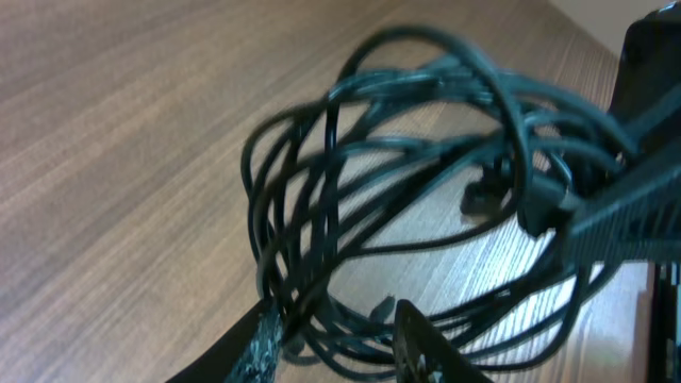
If I'm looking through this camera, how far away is point (128,27)? (Unit: centimetres) No need to be exact. Leave out the unit.

33

Length of the straight line joining point (454,362) and point (64,114)? (Unit: centimetres) No need to be exact. Leave out the unit.

34

What is the direct line distance between point (339,21) and point (128,27)? (Unit: centimetres) No need to be exact. Leave out the unit.

24

depth from camera for point (339,21)
(Unit: centimetres) No need to be exact. Leave out the unit.

44

